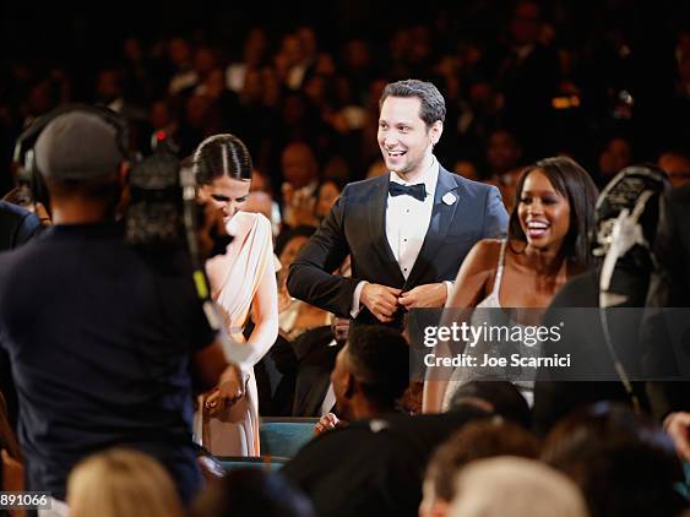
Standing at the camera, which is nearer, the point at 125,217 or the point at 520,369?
the point at 125,217

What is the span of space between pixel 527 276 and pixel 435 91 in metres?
2.09

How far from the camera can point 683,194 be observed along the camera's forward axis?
718 centimetres

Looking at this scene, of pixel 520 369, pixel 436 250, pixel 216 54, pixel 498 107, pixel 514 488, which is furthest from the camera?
pixel 216 54

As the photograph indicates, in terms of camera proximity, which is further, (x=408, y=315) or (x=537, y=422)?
(x=408, y=315)

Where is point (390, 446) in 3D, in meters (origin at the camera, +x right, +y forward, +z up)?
(0.11, 6.73, -0.47)

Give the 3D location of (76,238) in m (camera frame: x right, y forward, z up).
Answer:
(-0.64, 6.53, 0.05)

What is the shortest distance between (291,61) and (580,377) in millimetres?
14517

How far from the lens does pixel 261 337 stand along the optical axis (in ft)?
33.3

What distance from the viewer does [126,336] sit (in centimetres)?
645

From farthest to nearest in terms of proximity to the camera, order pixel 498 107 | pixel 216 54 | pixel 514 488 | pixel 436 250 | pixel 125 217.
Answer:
pixel 216 54, pixel 498 107, pixel 436 250, pixel 125 217, pixel 514 488

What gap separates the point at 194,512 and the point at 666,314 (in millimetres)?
2237

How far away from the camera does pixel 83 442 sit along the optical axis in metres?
6.46

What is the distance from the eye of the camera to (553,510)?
4.86 metres

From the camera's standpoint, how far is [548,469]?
5297 millimetres

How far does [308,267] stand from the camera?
34.8 feet

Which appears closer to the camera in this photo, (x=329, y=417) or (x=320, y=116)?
(x=329, y=417)

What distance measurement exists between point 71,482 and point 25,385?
90 centimetres

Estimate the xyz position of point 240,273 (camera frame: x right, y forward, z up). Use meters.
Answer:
(-0.39, 10.30, -0.06)

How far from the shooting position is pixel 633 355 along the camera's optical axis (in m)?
7.45

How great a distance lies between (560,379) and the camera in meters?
7.63

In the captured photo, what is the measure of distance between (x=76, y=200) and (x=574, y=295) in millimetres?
1646

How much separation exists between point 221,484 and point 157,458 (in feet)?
3.79
